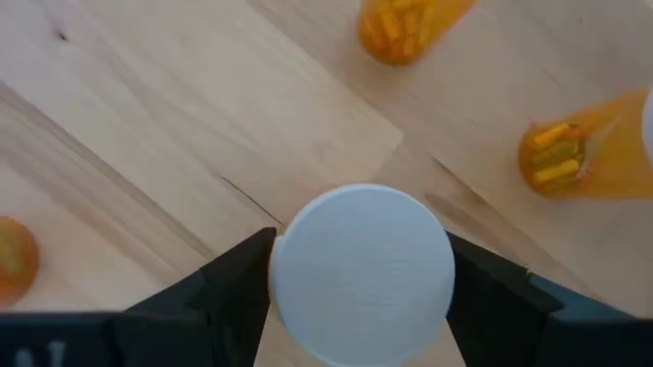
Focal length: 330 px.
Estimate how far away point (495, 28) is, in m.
0.161
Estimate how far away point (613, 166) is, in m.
0.117
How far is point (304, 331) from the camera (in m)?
0.076
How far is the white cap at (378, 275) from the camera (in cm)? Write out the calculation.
Actual size ≈ 4.4 cm
Opposite edges: (270, 275), (454, 275)
Size in pixels = 454 - 270 = 184 px
Distance = focal length · actual size / size in pixels = 330 · 4.4 / 184 = 7.9 cm
